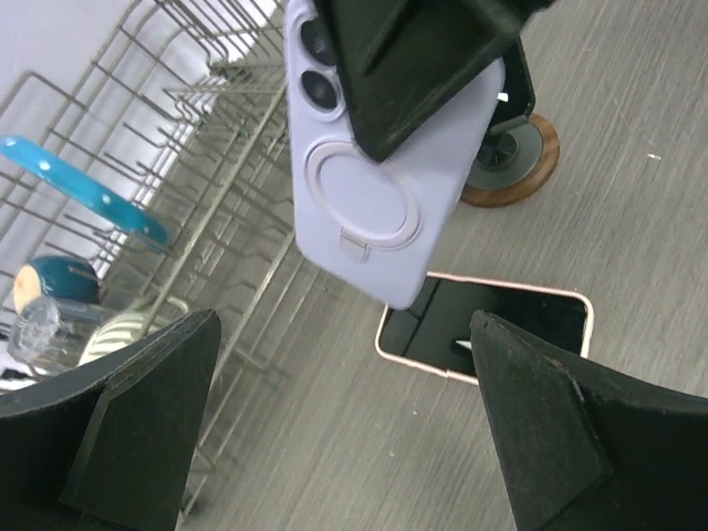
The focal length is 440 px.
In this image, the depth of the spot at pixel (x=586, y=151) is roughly 13.1 inches.
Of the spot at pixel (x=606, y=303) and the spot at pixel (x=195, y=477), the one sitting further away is the spot at pixel (x=195, y=477).
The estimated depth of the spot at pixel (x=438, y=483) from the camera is 11.5 inches.
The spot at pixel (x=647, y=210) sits 11.5 inches from the camera.
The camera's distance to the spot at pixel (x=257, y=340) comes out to 16.9 inches.
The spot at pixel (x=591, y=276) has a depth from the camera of 11.6 inches.
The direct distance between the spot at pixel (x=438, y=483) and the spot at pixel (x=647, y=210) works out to 9.2 inches.
